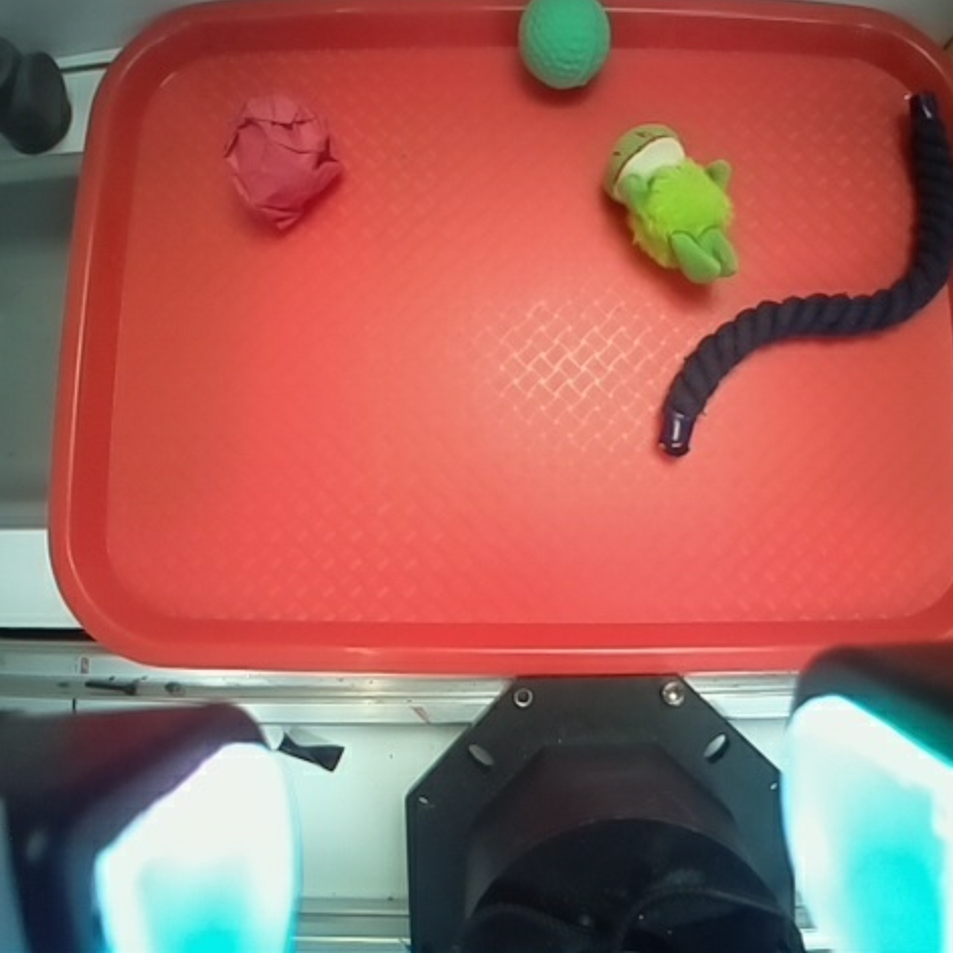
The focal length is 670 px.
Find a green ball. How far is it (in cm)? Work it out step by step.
Pixel: (563, 31)
Edges: (518, 36), (610, 36)
Size in pixels = 610 - 518 = 92 px
Physical size ≈ 4.1 cm
Distance = focal length × physical size / size in pixels = 670 × 4.1 / 92 = 29.9 cm
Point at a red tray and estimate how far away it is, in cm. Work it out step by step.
Pixel: (460, 569)
Edges: (537, 88), (537, 670)
Size in pixels = 670 - 88 = 582 px
Physical size ≈ 26.4 cm
Distance = focal length × physical size / size in pixels = 670 × 26.4 / 582 = 30.4 cm
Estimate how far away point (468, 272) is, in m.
0.300
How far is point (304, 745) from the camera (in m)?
0.287
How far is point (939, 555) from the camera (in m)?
0.296
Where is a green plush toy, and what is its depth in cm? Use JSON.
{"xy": [674, 197], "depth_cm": 27.6}
